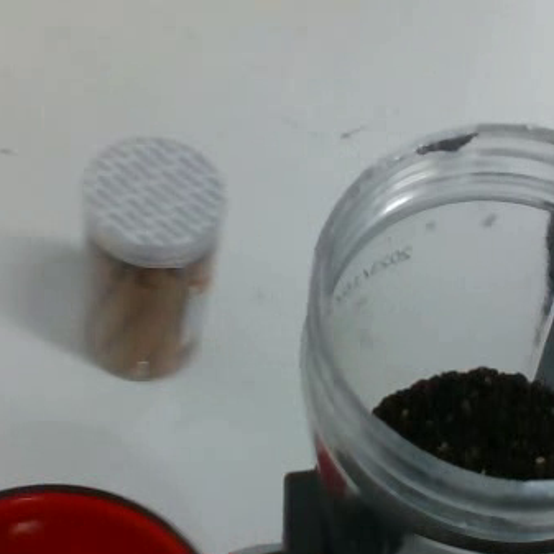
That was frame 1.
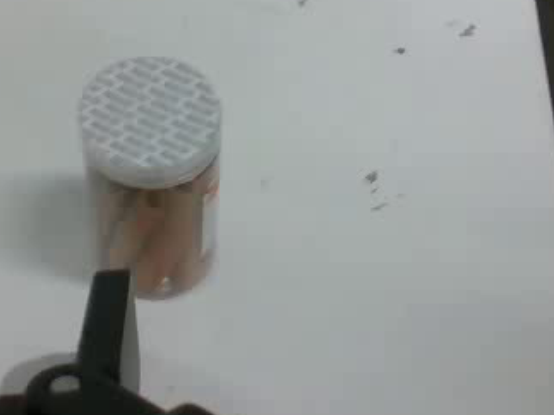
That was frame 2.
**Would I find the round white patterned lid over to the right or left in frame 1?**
left

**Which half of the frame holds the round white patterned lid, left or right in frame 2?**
left

